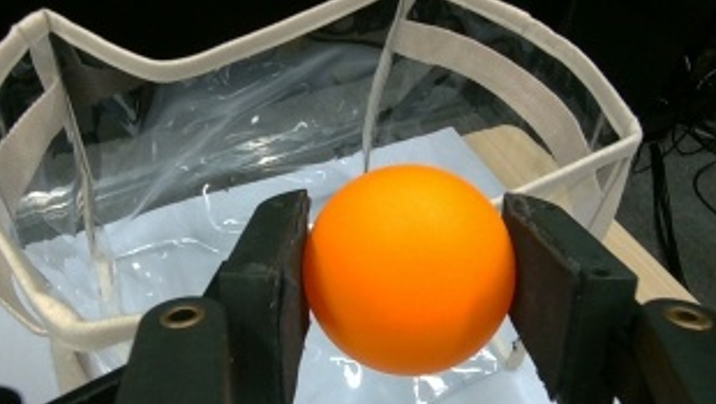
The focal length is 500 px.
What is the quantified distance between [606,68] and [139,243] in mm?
1385

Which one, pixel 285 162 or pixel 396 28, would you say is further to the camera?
pixel 285 162

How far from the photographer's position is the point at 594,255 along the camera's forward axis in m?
0.07

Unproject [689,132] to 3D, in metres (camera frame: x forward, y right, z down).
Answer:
(1.611, 1.080, -0.226)

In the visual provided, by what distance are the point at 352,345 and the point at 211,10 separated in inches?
40.03

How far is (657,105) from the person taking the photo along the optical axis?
4.978 ft

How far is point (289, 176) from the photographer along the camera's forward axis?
0.46 meters

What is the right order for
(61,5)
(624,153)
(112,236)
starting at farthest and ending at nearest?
1. (61,5)
2. (112,236)
3. (624,153)

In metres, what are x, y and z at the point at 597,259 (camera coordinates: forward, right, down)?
(0.074, 0.036, 0.009)

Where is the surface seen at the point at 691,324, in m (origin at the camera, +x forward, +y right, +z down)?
(0.066, 0.045, 0.016)

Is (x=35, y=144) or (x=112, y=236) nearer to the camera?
(x=35, y=144)

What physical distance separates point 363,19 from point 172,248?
0.765 ft

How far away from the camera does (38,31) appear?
0.745 feet

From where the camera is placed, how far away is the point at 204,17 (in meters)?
0.98

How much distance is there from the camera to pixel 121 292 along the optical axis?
0.37m

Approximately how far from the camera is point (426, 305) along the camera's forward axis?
3.25 inches

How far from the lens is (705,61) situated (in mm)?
1543

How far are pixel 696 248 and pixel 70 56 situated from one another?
148.6 cm

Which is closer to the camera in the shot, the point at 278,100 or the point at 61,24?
the point at 61,24

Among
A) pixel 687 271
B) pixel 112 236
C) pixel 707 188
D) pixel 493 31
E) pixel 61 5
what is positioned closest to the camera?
pixel 493 31

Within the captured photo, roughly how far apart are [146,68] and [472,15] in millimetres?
188

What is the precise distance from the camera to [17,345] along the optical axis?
0.34m

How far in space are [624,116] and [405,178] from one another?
0.18m
